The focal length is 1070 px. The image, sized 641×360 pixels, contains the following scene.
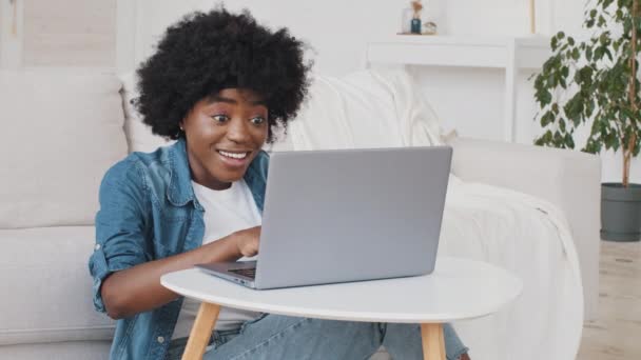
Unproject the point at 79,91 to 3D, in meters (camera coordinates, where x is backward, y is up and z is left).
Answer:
(-2.64, 0.22, 0.60)

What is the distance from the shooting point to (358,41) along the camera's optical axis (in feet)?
19.6

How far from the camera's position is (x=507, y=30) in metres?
5.50

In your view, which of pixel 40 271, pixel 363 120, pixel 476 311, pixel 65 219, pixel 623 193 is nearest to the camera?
pixel 476 311

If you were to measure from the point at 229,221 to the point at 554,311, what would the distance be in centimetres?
129

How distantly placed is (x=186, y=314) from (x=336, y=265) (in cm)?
38

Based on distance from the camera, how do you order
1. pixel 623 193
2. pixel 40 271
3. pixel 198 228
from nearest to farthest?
pixel 198 228
pixel 40 271
pixel 623 193

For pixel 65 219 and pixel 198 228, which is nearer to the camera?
pixel 198 228

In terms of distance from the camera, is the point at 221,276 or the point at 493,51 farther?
the point at 493,51

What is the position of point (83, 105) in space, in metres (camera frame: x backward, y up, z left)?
(-2.63, 0.18, 0.58)

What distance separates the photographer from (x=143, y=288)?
152cm

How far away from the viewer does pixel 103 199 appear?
164 centimetres

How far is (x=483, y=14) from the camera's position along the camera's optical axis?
5594 millimetres

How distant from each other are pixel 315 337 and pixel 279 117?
0.46m

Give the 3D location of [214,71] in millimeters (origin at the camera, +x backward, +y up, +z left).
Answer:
(-1699, 173, 168)

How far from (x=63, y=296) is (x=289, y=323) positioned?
0.63 m

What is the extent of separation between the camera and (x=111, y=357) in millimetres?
1714

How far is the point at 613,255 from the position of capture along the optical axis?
4.43 metres

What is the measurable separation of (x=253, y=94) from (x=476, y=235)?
1.11m

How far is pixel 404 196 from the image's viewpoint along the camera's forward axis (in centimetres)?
147

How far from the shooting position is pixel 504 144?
324cm

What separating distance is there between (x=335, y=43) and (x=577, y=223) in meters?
3.22

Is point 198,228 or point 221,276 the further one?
point 198,228
